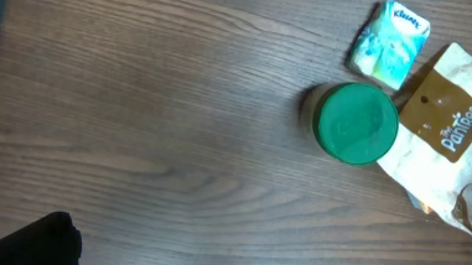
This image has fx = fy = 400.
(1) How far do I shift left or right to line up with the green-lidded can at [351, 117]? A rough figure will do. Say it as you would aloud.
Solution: Right by sixty-one millimetres
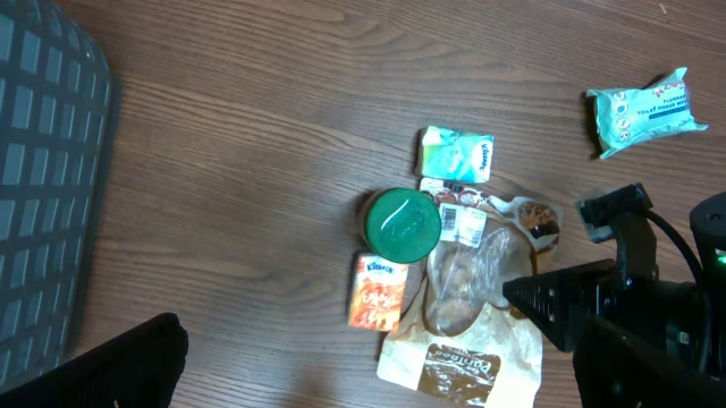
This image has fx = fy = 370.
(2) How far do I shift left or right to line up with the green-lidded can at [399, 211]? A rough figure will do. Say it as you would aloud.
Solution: Right by thirty millimetres
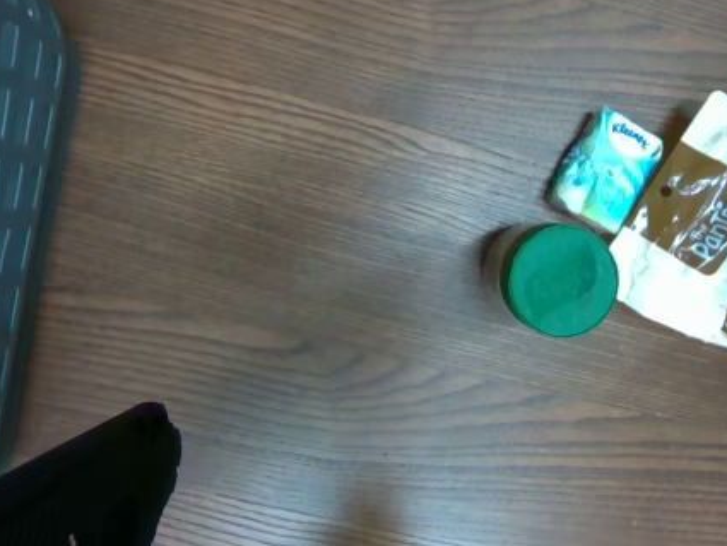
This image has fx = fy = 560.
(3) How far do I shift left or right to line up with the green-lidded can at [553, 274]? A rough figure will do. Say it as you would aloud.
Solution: Right by sixty-one millimetres
